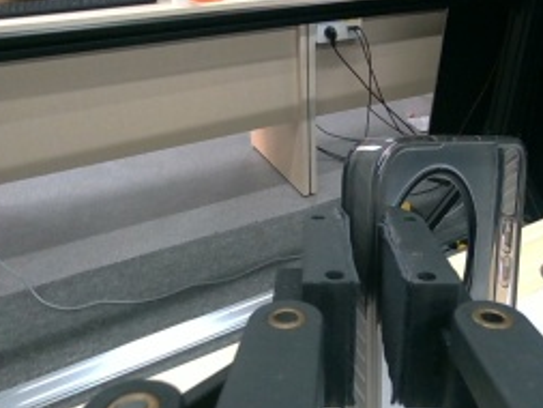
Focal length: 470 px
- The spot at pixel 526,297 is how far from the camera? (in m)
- 0.418 metres, roughly.
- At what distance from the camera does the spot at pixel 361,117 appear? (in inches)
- Somewhere near 97.0 inches.
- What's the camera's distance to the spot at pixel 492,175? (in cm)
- Estimated at 12.5 centimetres.
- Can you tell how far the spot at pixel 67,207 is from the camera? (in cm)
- I'd estimate 196.0 centimetres.
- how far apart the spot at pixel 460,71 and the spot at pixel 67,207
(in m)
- ~1.564 metres
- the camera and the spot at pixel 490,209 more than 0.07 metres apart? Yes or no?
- Yes.
